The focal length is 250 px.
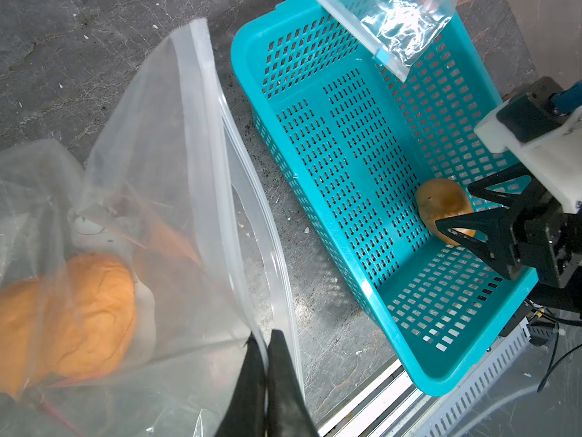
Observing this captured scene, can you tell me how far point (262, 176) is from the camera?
0.30 m

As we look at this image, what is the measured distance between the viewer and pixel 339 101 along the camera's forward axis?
0.34 metres

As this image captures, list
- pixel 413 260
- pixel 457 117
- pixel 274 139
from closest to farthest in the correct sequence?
pixel 274 139, pixel 457 117, pixel 413 260

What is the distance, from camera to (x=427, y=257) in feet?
1.20

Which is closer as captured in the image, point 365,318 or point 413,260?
point 365,318

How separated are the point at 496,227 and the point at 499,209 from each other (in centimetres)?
1.9

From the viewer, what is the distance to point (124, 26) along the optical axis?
0.832 ft

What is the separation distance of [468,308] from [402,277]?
80mm

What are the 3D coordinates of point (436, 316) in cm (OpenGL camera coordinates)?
(15.9, -10.1, -29.3)

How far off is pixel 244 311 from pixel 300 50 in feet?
0.84

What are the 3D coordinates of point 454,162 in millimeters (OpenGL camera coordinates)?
(220, 71, -355)

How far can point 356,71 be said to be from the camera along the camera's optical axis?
13.88 inches

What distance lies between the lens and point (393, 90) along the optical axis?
35.8 centimetres

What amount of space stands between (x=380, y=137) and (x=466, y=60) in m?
0.12

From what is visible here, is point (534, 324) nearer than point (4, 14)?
No

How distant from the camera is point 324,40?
0.883ft

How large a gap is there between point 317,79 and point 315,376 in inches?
14.00

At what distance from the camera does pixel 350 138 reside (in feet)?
1.14

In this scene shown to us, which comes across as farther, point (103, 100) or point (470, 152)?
point (470, 152)

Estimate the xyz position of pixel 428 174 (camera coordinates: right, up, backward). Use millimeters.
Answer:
(202, 62, -384)

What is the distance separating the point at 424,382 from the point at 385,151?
0.26 metres

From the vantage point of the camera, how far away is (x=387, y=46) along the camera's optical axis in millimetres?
253

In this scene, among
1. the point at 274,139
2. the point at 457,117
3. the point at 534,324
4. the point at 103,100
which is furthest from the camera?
the point at 534,324
